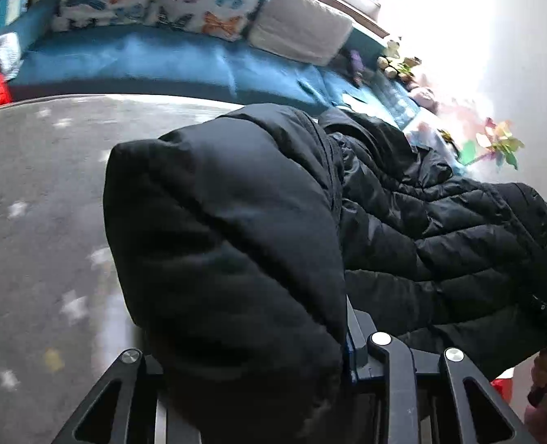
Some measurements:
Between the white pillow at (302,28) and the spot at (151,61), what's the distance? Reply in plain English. Approximately 1014 mm.
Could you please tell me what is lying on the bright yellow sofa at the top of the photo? The sofa is actually blue rather than yellow, and there are cushions on it.
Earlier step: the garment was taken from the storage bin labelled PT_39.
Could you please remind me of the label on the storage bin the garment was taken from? The storage bin was labelled PT_39.
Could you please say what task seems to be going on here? It looks like a black quilted garment is being handled, perhaps to fold it or move it.
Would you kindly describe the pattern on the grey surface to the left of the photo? The grey surface has scattered pale, star-like shapes on it.
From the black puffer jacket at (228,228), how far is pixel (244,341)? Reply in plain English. roughly 31 mm
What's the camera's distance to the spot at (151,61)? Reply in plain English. That's 901 mm.
